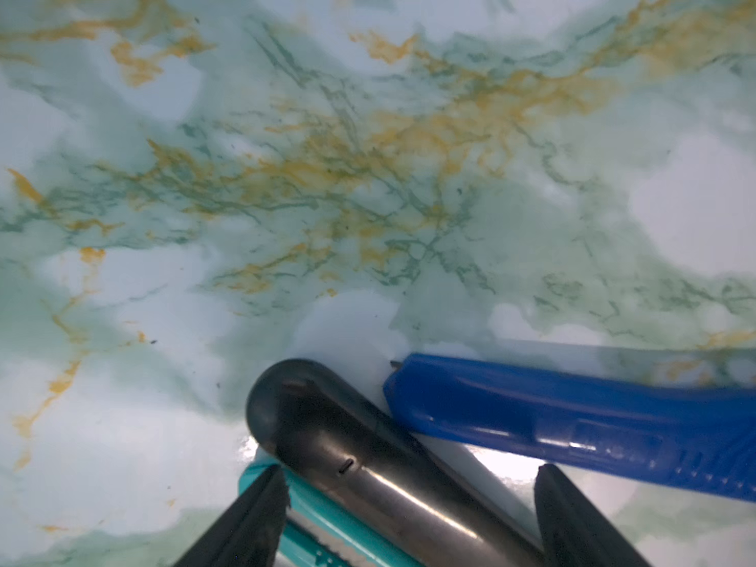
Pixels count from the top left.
If a spotlight sweeping sideways lit the ribbed teal knife near (348, 564) first and then the blue plastic knife near (615, 426), which way was it moving, right or left? right
Suppose the wrist-camera picture is spun 180 degrees. Of the ribbed teal knife near (348, 564) or the blue plastic knife near (615, 426), which ends up closer to the image's bottom? the blue plastic knife
A person stands across from the camera looking straight at it. To that person, is the blue plastic knife near (615, 426) on the left or right side of the art knife near (376, 478)? left
